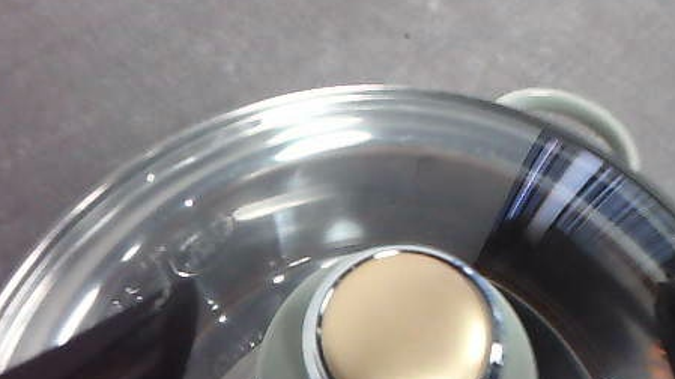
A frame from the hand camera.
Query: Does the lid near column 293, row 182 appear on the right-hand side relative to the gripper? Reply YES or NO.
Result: NO
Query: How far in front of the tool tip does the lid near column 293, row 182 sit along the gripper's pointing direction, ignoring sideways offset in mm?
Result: roughly 127 millimeters
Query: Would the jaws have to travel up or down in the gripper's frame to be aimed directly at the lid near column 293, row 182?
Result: down
